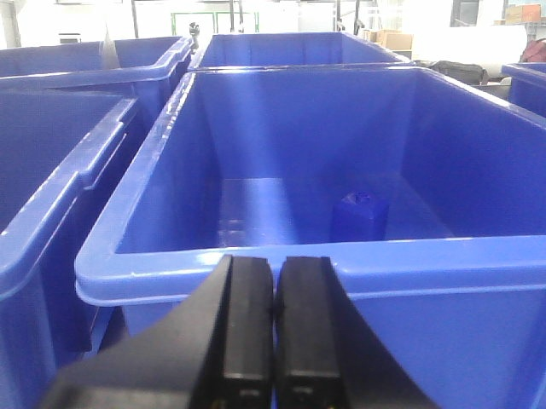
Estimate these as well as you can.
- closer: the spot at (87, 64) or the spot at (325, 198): The spot at (325, 198).
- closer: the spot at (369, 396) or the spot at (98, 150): The spot at (369, 396).
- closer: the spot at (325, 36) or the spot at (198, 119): The spot at (198, 119).
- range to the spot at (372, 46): 82.5 cm.
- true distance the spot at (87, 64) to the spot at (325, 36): 57.0 cm.
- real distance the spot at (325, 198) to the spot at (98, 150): 35.1 cm.
